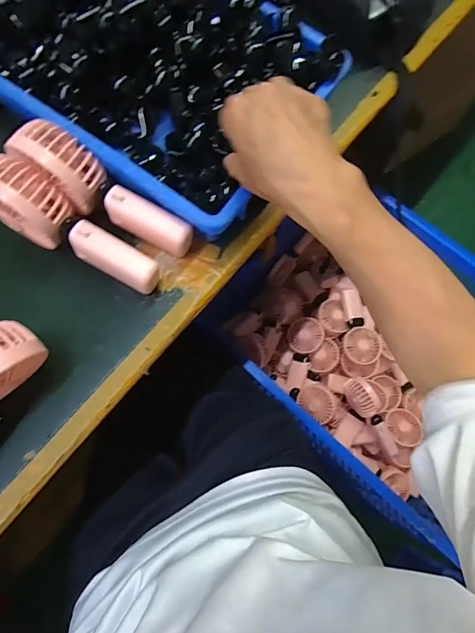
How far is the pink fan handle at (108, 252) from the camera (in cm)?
36.1
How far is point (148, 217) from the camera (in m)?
0.348
